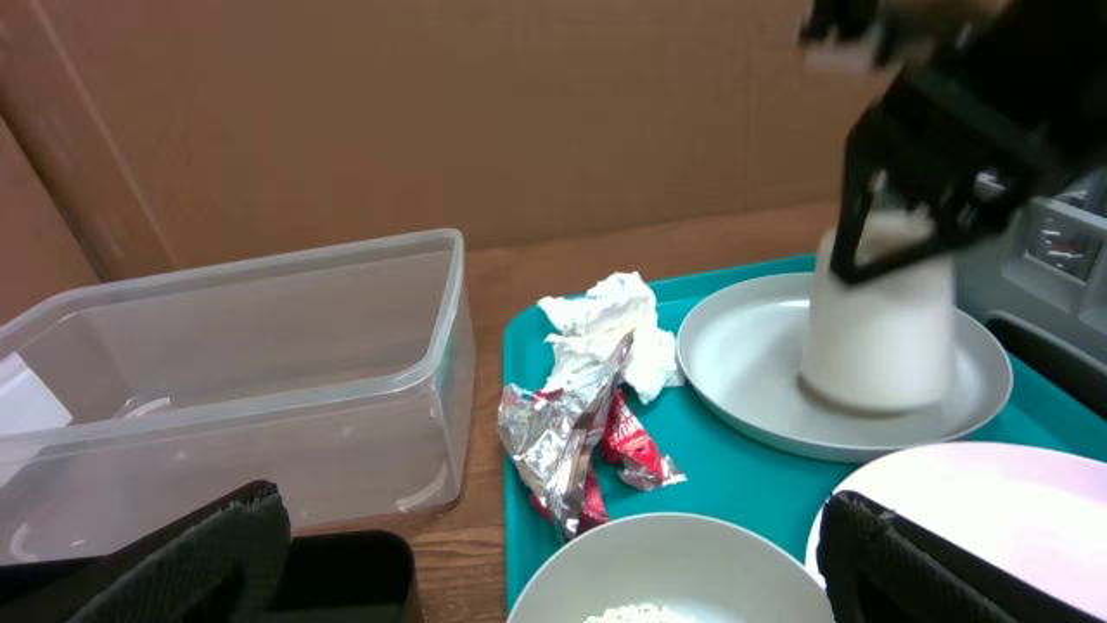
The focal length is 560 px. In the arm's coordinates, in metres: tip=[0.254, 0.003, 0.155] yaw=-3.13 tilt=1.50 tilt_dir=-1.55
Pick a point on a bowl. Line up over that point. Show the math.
Bowl: at (678, 561)
Where the gripper would land: below the picture
Gap right in the picture ≈ 0.034 m
Gap up in the picture ≈ 0.082 m
Picture right, in the arm's axes = (cos(yaw), sin(yaw)) = (cos(-3.13), sin(-3.13)) = (-1.000, -0.012)
Picture up, in the arm's axes = (-sin(yaw), cos(yaw)) = (0.012, -1.000)
Move = gap right × picture right + gap up × picture up = 0.034 × (-1.000, -0.012) + 0.082 × (0.012, -1.000) = (-0.033, -0.082) m
Goal = tip + move = (0.254, 0.003) + (-0.033, -0.082) = (0.221, -0.079) m
Distance to move = √((-0.033)² + (-0.082)²) = 0.088 m
Already lined up (within 0.02 m)? 0.088 ≥ 0.02, so no
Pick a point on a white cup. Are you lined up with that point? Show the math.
White cup: at (877, 346)
Where the gripper would land: below the picture
Gap right in the picture ≈ 0.154 m
Gap up in the picture ≈ 0.176 m
Picture right, in the arm's axes = (cos(yaw), sin(yaw)) = (cos(-3.13), sin(-3.13)) = (-1.000, -0.012)
Picture up, in the arm's axes = (-sin(yaw), cos(yaw)) = (0.012, -1.000)
Move = gap right × picture right + gap up × picture up = 0.154 × (-1.000, -0.012) + 0.176 × (0.012, -1.000) = (-0.152, -0.178) m
Goal = tip + move = (0.254, 0.003) + (-0.152, -0.178) = (0.102, -0.175) m
Distance to move = √((-0.152)² + (-0.178)²) = 0.234 m
Lined up (within 0.02 m)? 0.234 ≥ 0.02, so no
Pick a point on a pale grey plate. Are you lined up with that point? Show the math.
Pale grey plate: at (744, 329)
Where the gripper would land: below the picture
Gap right in the picture ≈ 0.117 m
Gap up in the picture ≈ 0.280 m
Picture right, in the arm's axes = (cos(yaw), sin(yaw)) = (cos(-3.13), sin(-3.13)) = (-1.000, -0.012)
Picture up, in the arm's axes = (-sin(yaw), cos(yaw)) = (0.012, -1.000)
Move = gap right × picture right + gap up × picture up = 0.117 × (-1.000, -0.012) + 0.280 × (0.012, -1.000) = (-0.114, -0.281) m
Goal = tip + move = (0.254, 0.003) + (-0.114, -0.281) = (0.140, -0.278) m
Distance to move = √((-0.114)² + (-0.281)²) = 0.303 m
Lined up (within 0.02 m)? 0.303 ≥ 0.02, so no
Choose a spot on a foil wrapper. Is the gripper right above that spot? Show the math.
Foil wrapper: at (550, 426)
Where the gripper would land: below the picture
Gap right in the picture ≈ -0.017 m
Gap up in the picture ≈ 0.157 m
Picture right, in the arm's axes = (cos(yaw), sin(yaw)) = (cos(-3.13), sin(-3.13)) = (-1.000, -0.012)
Picture up, in the arm's axes = (-sin(yaw), cos(yaw)) = (0.012, -1.000)
Move = gap right × picture right + gap up × picture up = -0.017 × (-1.000, -0.012) + 0.157 × (0.012, -1.000) = (0.019, -0.157) m
Goal = tip + move = (0.254, 0.003) + (0.019, -0.157) = (0.273, -0.154) m
Distance to move = √(0.019² + (-0.157)²) = 0.158 m
Lined up (within 0.02 m)? 0.158 ≥ 0.02, so no
